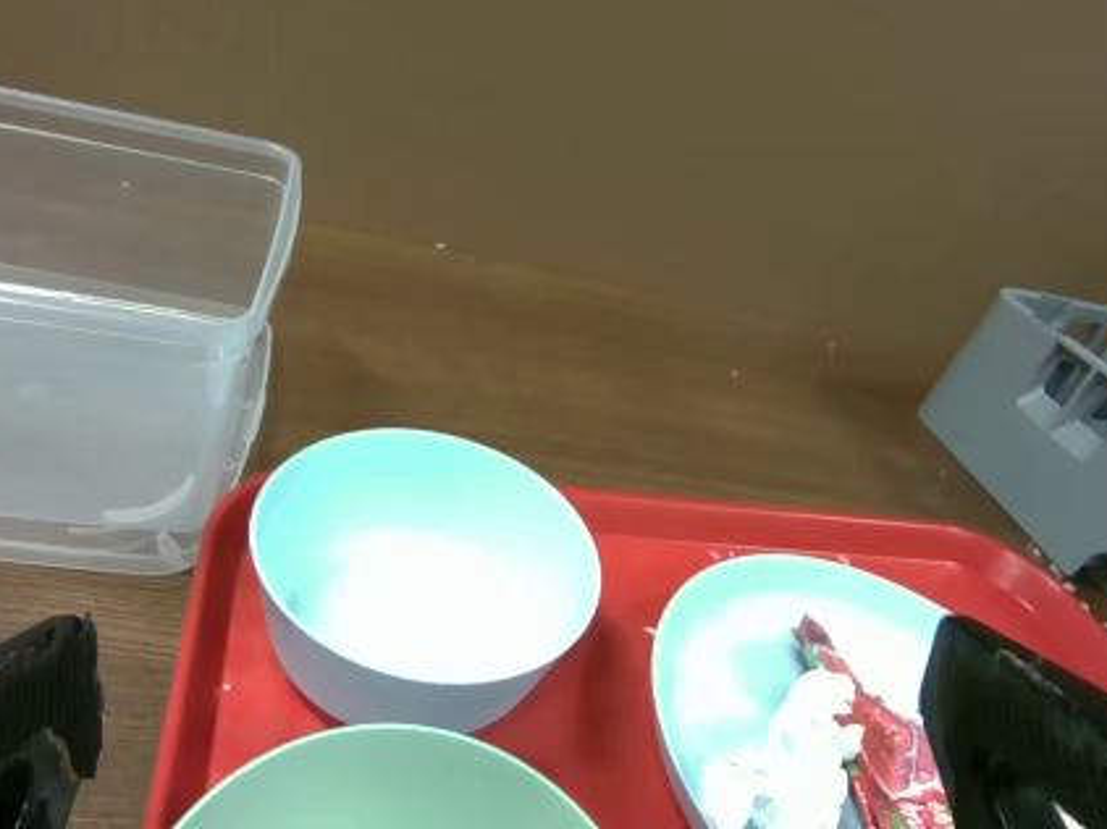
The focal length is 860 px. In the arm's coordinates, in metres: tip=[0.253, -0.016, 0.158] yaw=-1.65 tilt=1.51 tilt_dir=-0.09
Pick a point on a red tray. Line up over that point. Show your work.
Red tray: pixel (578, 727)
Spot straight below the gripper: below the image
Offset right in the image ≈ 0.067 m
Offset up in the image ≈ 0.128 m
Image right, in the arm's axes = (cos(yaw), sin(yaw)) = (cos(-1.65), sin(-1.65)) = (-0.079, -0.997)
Image up, in the arm's axes = (-sin(yaw), cos(yaw)) = (0.997, -0.079)
Move = offset right · image right + offset up · image up = 0.067 · (-0.079, -0.997) + 0.128 · (0.997, -0.079) = (0.122, -0.077) m
New position = tip + move = (0.253, -0.016) + (0.122, -0.077) = (0.375, -0.093) m
Distance to move = √(0.122² + (-0.077)²) = 0.144 m
Already lined up (within 0.02 m)? 0.144 ≥ 0.02, so no
